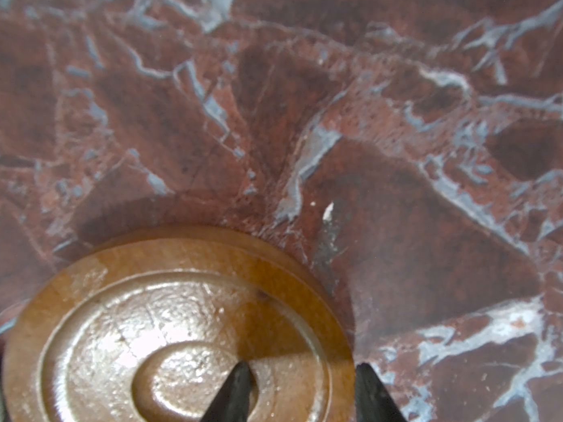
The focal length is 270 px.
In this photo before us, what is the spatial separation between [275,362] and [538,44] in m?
0.12

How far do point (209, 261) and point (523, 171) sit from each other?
101 millimetres

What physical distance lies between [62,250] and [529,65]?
5.73 inches

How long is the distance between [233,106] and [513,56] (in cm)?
8.0

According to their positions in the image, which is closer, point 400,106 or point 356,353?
point 400,106

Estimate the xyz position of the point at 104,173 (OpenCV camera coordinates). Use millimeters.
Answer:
(-49, -10, 80)

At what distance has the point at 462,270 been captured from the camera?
0.09m

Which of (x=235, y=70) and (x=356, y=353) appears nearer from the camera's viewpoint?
(x=235, y=70)

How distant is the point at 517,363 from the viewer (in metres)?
0.11

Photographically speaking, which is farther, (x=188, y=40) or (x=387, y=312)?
(x=387, y=312)

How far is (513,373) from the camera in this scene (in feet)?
0.35

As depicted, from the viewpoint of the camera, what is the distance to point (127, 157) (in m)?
0.08

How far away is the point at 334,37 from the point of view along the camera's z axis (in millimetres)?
72

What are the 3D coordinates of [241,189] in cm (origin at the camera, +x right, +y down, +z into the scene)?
(-1.2, -0.6, 8.2)

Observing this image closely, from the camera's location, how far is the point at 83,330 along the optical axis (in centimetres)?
8.3

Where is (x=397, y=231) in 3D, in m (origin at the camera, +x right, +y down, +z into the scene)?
(0.038, 0.006, 0.088)

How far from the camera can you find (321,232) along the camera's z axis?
0.09 m

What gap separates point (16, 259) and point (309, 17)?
105 mm

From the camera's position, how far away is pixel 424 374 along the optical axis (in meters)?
0.11

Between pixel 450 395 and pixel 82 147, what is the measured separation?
0.16m

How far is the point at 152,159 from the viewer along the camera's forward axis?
7.9 cm
